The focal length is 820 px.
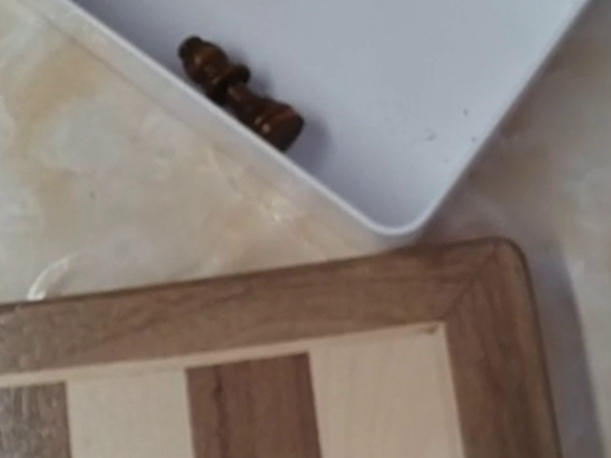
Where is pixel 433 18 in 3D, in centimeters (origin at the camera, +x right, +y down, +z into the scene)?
(3.8, -6.3, 23.8)

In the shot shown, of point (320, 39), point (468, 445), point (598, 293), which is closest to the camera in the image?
point (468, 445)

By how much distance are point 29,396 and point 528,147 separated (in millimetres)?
151

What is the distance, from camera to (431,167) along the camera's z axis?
0.742 ft

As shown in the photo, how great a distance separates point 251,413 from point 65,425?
4.6 centimetres

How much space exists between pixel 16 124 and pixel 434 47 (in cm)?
12.9

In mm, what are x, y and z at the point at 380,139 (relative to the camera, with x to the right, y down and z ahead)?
(21, -25, 229)

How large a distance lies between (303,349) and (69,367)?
0.189ft

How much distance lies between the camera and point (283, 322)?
197 millimetres

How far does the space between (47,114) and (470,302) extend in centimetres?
13.8

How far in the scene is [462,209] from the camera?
0.227 meters

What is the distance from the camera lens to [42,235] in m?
0.233

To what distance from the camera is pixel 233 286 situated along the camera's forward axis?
20.0 cm

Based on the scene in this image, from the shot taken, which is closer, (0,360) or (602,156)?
(0,360)

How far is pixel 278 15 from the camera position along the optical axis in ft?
0.793

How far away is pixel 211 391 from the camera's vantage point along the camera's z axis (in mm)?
194

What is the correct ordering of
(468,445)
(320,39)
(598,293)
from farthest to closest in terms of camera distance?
(320,39) → (598,293) → (468,445)

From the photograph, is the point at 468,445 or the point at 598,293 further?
the point at 598,293

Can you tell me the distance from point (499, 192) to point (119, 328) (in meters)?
0.110

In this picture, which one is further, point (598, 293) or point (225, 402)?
point (598, 293)

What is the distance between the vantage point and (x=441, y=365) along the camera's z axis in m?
0.193

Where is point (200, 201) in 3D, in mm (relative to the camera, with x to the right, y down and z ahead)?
(-30, -8, 232)

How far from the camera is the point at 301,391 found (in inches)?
7.60
